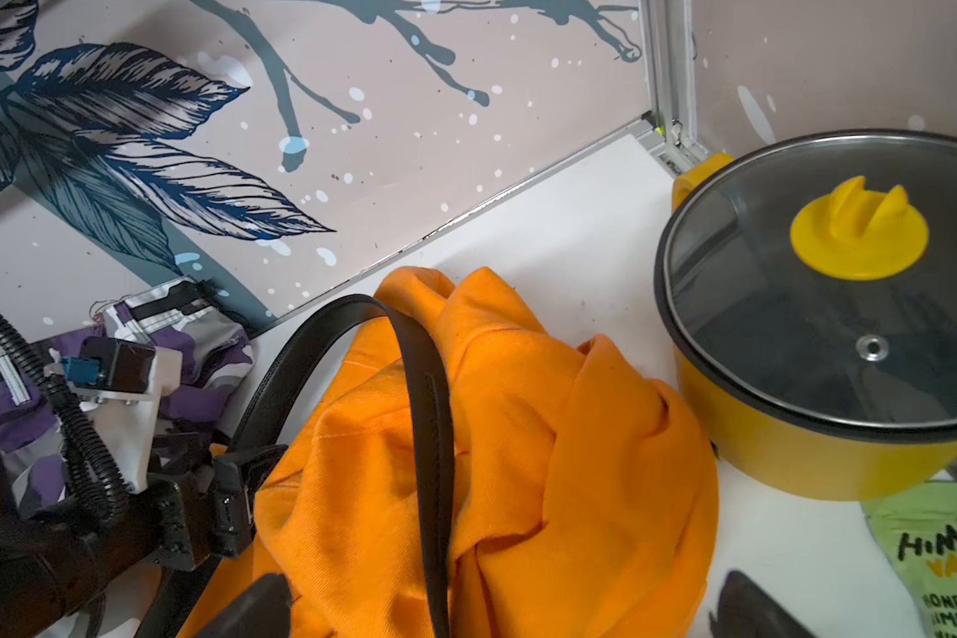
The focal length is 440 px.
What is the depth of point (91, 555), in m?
0.256
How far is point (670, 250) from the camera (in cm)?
24.5
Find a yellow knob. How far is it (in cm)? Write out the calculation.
Position in the image: (861, 232)
Edge pixels: (833, 192), (885, 276)
Apparent size = √((885 − 833)² + (276 − 192)²) = 99 px
Actual size ≈ 4.0 cm
Depth = focal length × actual size ÷ apparent size = 440 × 4.0 ÷ 99 = 17.8 cm
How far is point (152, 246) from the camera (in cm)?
51.2
